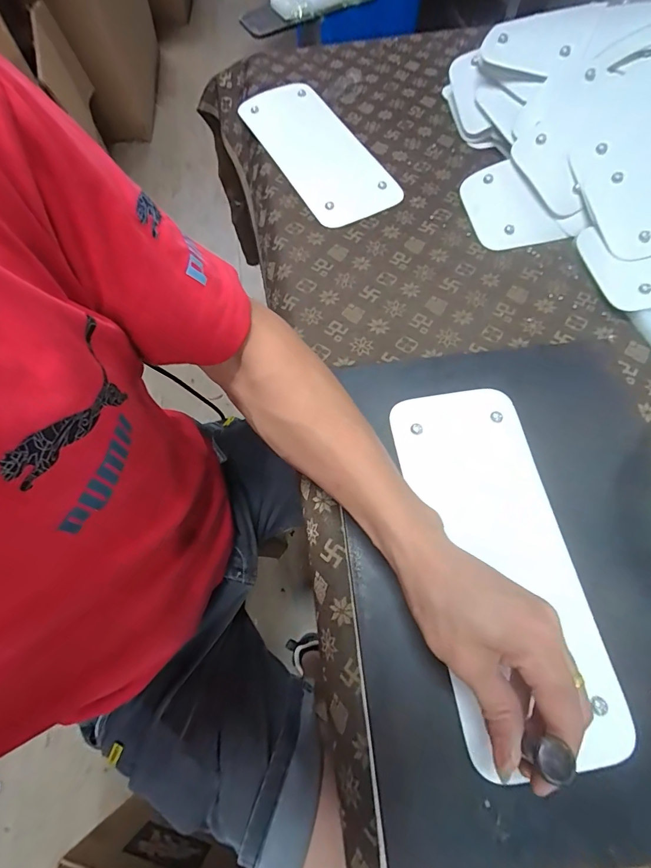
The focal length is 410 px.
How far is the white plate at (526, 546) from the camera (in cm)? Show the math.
Edges: (486, 388), (580, 772)
Actual size ≈ 33.2 cm
Size in pixels = √((580 - 486)² + (772 - 388)²) = 395 px
Distance from the camera = focal length · actual size / size in pixels = 410 · 33.2 / 395 = 34.5 cm
